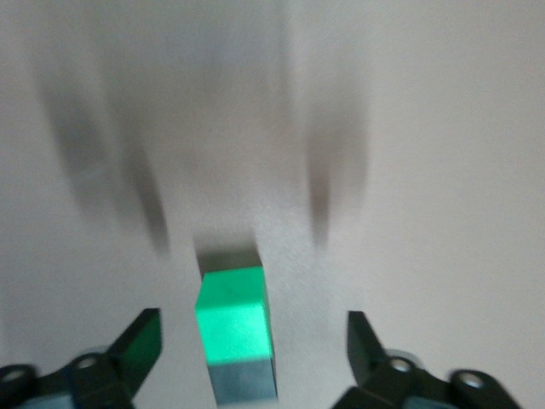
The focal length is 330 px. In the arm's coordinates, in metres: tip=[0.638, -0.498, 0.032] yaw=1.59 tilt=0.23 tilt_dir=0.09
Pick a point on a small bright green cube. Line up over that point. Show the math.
Small bright green cube: pixel (232, 324)
Where the gripper would land: (254, 332)
Offset right in the picture ≈ -0.011 m
Offset up in the picture ≈ 0.005 m
Picture right, in the arm's axes = (cos(yaw), sin(yaw)) = (cos(1.59), sin(1.59)) = (-0.019, 1.000)
Picture up, in the arm's axes = (-sin(yaw), cos(yaw)) = (-1.000, -0.019)
Move = offset right · picture right + offset up · picture up = -0.011 · (-0.019, 1.000) + 0.005 · (-1.000, -0.019) = (-0.005, -0.011) m
Target = tip + move = (0.638, -0.498) + (-0.005, -0.011) = (0.633, -0.509) m
Distance to move = √((-0.005)² + (-0.011)²) = 0.012 m
Already lined up (within 0.02 m)? 0.012 < 0.02, so yes
